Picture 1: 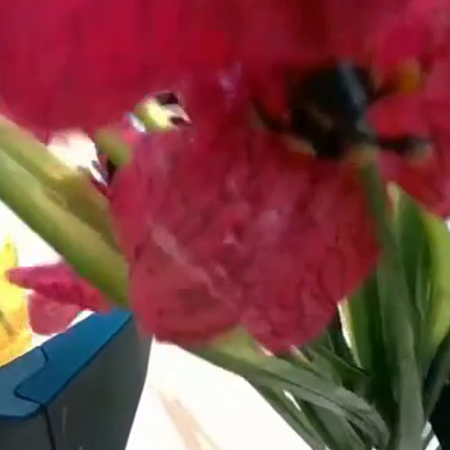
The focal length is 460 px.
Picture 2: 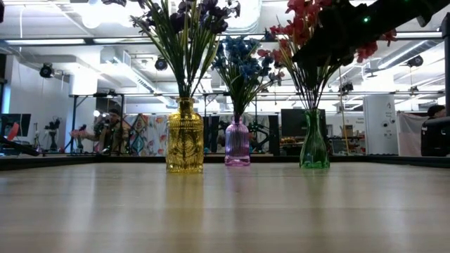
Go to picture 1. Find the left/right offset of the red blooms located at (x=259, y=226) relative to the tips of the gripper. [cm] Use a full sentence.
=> The TCP must translate sideways to align with the red blooms located at (x=259, y=226), by 0.8 cm left.
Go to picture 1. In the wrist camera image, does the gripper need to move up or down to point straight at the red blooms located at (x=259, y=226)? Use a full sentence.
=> For the fingers to point right at the red blooms located at (x=259, y=226), the wrist-cam view says move up.
